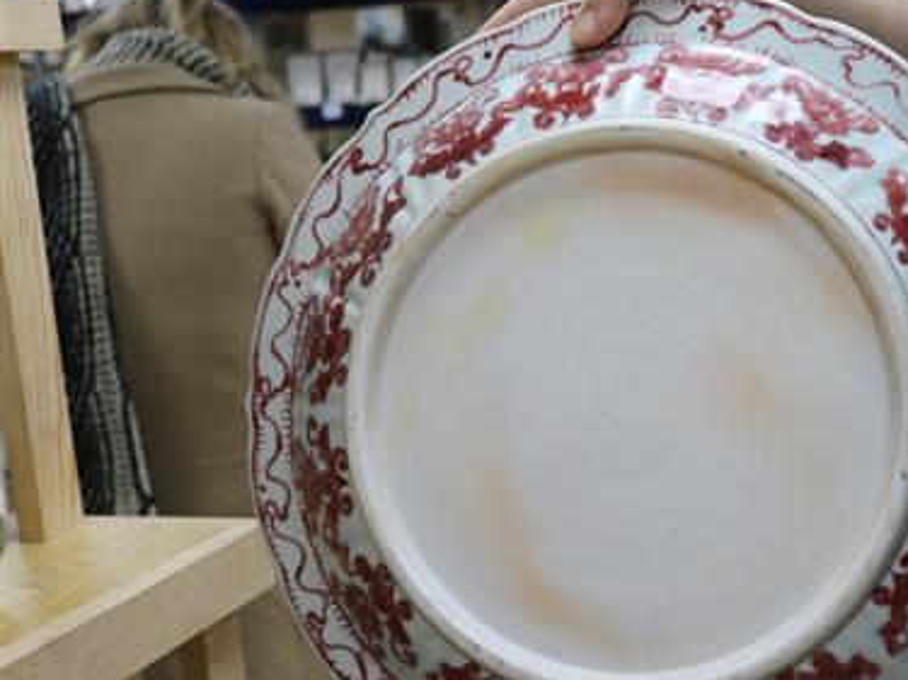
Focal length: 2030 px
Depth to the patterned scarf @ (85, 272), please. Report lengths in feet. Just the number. 7.3
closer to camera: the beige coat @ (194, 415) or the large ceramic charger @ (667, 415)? large ceramic charger
